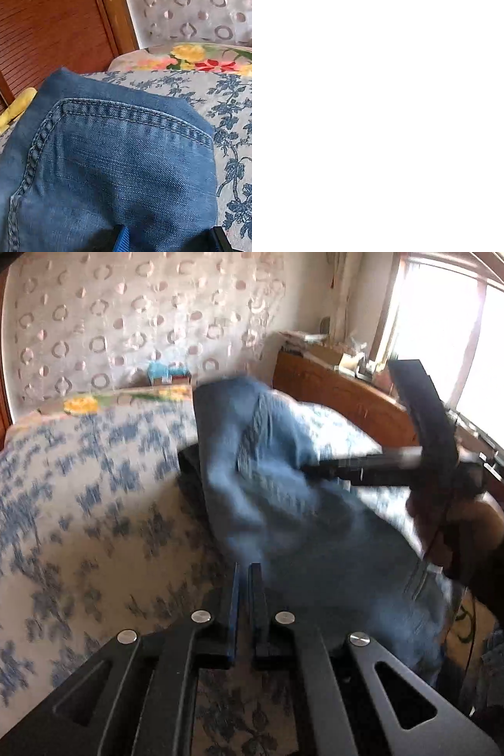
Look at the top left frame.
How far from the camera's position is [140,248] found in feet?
0.33

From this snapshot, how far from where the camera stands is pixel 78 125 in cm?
12.2

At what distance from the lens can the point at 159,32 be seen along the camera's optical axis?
77.46 inches

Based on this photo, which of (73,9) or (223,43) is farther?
(223,43)

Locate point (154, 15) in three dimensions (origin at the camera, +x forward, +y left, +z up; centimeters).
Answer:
(188.0, -20.6, 104.8)

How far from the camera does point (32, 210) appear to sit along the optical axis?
0.372 ft

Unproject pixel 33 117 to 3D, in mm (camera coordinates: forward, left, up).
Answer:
(133, 59, 8)

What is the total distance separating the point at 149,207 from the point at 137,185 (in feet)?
0.04

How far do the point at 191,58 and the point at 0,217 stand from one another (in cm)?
103.2

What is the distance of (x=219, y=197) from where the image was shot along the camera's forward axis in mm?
155

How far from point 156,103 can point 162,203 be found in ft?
0.18

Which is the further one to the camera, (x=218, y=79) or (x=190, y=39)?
(x=190, y=39)

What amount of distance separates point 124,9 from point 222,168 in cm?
215.4

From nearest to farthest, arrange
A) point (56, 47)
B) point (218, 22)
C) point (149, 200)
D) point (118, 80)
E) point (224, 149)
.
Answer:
1. point (149, 200)
2. point (224, 149)
3. point (118, 80)
4. point (56, 47)
5. point (218, 22)

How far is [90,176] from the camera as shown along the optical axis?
4.47 inches

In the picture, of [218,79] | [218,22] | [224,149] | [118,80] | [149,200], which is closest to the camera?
[149,200]

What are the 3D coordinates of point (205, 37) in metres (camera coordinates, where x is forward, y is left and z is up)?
(1.765, -0.643, 0.813)

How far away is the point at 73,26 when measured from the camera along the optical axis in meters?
0.90

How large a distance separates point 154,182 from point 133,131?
29mm

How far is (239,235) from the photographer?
0.12 metres

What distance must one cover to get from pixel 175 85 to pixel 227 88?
0.251 ft

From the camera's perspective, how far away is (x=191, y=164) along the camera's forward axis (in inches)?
4.41

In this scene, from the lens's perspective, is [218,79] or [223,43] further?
[223,43]
